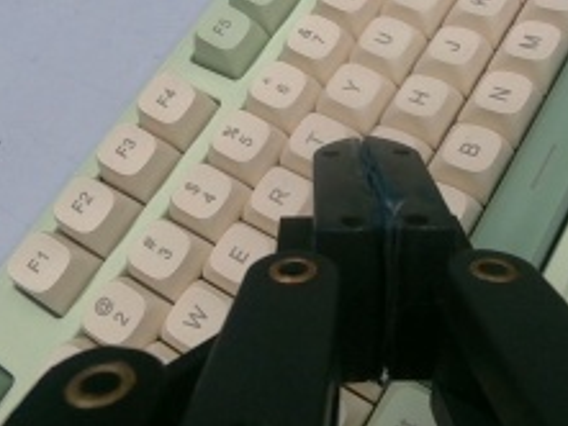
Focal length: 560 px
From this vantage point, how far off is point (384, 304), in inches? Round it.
3 in.
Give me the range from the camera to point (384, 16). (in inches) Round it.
6 in.
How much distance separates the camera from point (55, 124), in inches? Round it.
9 in.
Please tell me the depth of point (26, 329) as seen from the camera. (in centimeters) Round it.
15 cm.
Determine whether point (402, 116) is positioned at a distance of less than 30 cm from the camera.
Yes.
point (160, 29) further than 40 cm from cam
No.
